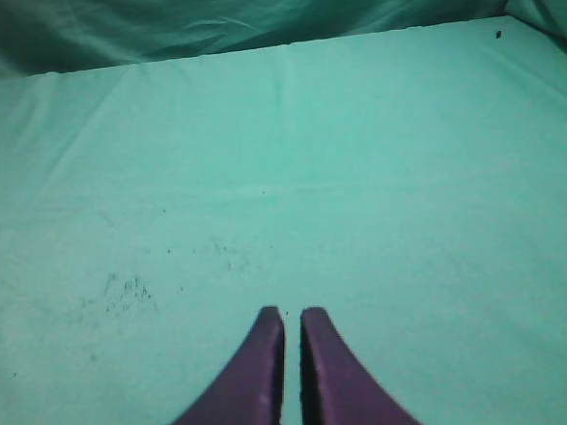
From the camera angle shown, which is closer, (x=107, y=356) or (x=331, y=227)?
(x=107, y=356)

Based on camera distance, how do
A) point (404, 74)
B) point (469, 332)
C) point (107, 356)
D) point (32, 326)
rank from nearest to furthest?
point (469, 332) < point (107, 356) < point (32, 326) < point (404, 74)

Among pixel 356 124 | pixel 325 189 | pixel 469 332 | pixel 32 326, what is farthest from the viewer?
pixel 356 124

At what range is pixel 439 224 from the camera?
338 mm

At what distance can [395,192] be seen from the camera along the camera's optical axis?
37.4 cm

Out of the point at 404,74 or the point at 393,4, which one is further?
the point at 393,4

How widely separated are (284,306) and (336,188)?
12.6 cm

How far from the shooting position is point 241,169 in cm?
43.6

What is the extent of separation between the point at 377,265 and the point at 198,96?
353 mm

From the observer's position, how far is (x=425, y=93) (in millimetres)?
491

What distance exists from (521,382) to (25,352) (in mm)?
290

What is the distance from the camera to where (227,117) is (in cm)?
52.1

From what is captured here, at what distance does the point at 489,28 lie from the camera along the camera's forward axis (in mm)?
596

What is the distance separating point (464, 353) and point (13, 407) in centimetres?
25.5

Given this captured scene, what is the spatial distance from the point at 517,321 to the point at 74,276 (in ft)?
0.982

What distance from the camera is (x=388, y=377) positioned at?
10.05 inches

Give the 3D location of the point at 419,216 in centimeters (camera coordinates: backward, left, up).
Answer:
(-34.8, -10.0, -0.3)

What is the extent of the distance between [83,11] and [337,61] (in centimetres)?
39.3

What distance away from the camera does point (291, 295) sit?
309 millimetres

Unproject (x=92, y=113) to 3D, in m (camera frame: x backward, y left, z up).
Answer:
(-0.583, 0.233, 0.121)

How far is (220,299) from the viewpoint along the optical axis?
316 millimetres

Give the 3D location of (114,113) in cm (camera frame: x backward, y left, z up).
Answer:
(-57.3, 20.3, 11.9)

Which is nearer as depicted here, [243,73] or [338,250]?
[338,250]
